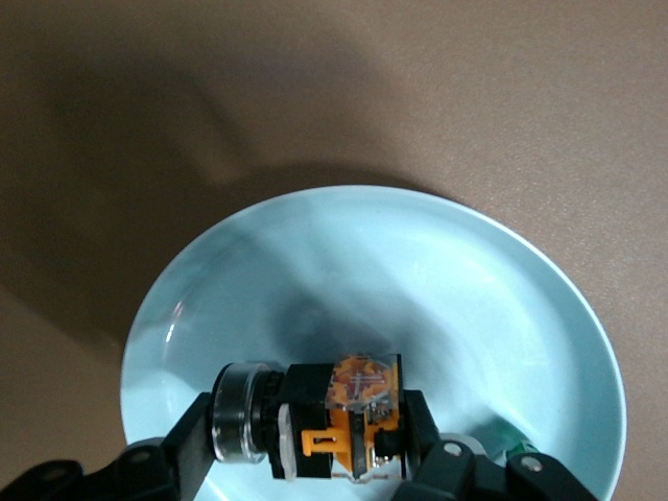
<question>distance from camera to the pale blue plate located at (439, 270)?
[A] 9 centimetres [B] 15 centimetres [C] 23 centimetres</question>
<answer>B</answer>
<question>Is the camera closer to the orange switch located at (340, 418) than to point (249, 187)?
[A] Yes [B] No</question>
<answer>A</answer>
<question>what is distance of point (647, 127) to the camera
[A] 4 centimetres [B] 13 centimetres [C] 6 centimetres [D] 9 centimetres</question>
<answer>B</answer>
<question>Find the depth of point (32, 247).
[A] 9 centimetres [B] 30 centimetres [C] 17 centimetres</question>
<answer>C</answer>
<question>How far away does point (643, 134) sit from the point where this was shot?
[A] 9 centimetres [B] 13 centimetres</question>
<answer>B</answer>
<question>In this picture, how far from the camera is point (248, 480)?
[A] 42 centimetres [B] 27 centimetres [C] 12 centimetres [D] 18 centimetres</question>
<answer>D</answer>
